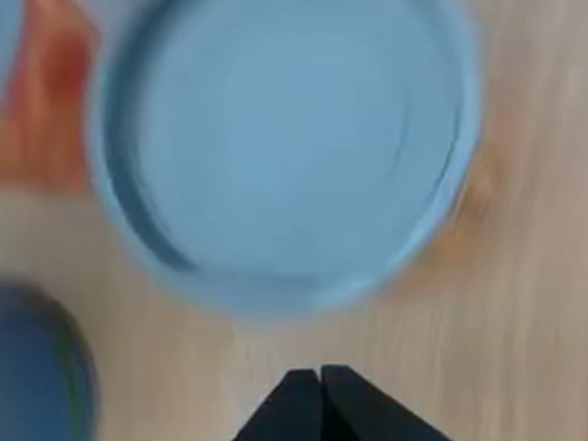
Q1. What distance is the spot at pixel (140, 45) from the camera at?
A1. 123 millimetres.

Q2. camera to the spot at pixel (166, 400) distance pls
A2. 189 millimetres.

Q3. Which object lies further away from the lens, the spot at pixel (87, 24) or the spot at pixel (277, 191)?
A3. The spot at pixel (87, 24).

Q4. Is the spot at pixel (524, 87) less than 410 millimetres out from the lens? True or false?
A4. True.

